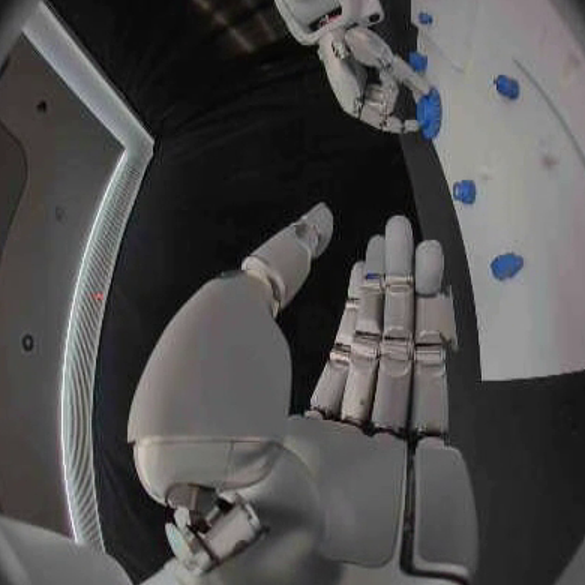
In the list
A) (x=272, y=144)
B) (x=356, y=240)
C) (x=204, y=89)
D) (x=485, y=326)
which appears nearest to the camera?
(x=485, y=326)

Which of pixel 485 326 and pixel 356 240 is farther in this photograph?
pixel 356 240

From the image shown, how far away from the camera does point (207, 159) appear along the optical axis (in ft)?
3.603

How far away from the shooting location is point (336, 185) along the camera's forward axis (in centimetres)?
78.1

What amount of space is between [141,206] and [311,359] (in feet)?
4.811

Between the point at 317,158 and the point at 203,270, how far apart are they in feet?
2.105

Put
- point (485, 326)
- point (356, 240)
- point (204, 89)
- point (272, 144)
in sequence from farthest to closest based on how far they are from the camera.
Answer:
point (204, 89)
point (272, 144)
point (356, 240)
point (485, 326)

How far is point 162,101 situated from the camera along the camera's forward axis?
1234 millimetres

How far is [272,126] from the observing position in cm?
100.5

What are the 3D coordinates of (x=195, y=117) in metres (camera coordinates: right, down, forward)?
(-0.795, -1.143, 1.355)

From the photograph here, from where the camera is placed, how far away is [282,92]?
3.588ft

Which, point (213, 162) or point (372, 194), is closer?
point (372, 194)

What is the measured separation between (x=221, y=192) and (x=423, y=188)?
912 millimetres

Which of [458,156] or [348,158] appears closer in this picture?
[458,156]

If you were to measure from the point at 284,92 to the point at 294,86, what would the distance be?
7.7 centimetres

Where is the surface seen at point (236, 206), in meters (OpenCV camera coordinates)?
(-0.260, -0.320, 0.906)

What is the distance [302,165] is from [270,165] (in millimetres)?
160

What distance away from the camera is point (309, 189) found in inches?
31.92

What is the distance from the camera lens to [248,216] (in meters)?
0.866

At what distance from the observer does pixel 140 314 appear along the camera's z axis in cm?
91.3

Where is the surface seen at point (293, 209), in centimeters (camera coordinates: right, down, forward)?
(0.2, -26.9, 80.7)

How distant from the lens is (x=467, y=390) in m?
0.192

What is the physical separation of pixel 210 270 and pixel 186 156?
0.851 m
